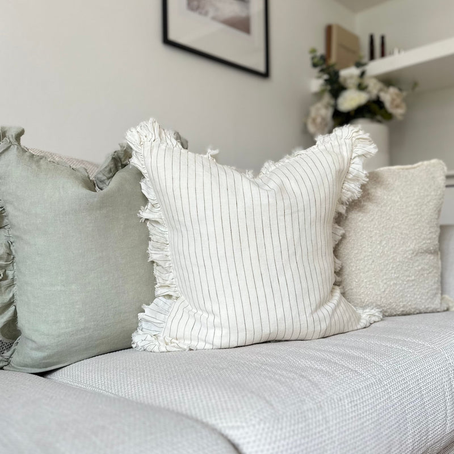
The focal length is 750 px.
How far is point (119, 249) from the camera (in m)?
1.65
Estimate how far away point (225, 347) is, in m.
1.59
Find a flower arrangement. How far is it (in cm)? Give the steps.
Pixel: (351, 97)
Opposite edges: (320, 95), (404, 102)
Apparent size = √((404 − 320)² + (102 − 95)²) = 84 px
Actual size ≈ 31.0 cm
Distance = focal length × actual size ÷ apparent size = 750 × 31.0 ÷ 84 = 276.8 cm
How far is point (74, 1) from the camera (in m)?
2.13
